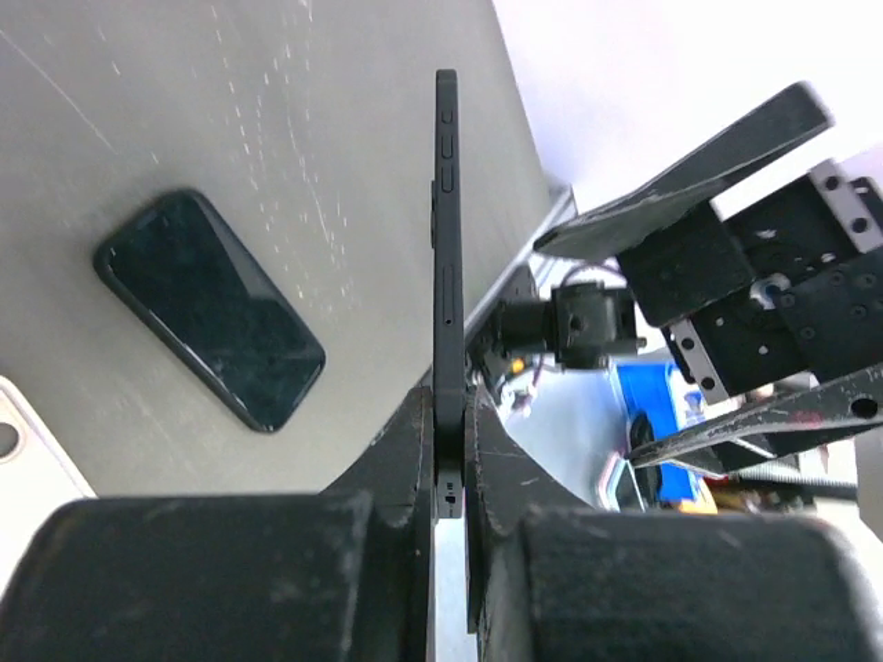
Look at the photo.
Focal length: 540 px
<question>I'd like to know the width of the phone at (175, 262). Give it in millimetres. Don't use digits.</question>
<answer>seventy-four millimetres</answer>
<question>Tell me the actual length of the phone at (175, 262). Give it in millimetres. Don't use digits.</question>
<answer>one hundred fifty millimetres</answer>
